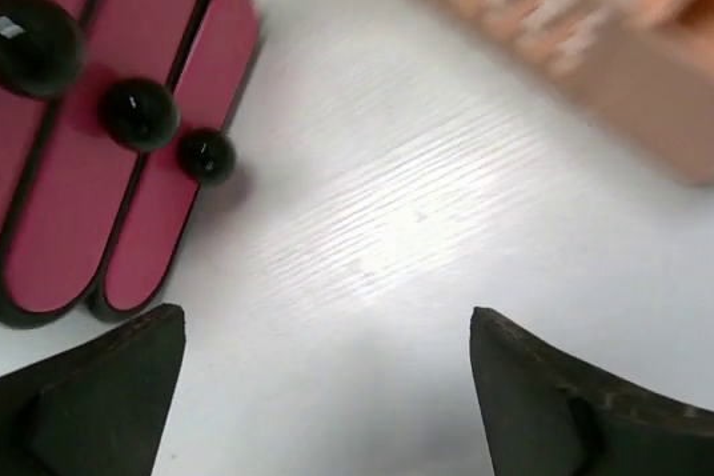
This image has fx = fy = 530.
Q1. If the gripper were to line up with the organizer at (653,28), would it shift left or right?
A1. Right

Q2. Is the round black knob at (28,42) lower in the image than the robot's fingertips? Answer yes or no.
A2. No

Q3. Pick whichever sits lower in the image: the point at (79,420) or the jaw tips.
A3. The point at (79,420)

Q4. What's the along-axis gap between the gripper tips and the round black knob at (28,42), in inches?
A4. About 2.2 in

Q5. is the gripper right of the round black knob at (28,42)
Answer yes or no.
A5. Yes

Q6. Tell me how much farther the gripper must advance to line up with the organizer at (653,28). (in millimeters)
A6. About 97 mm

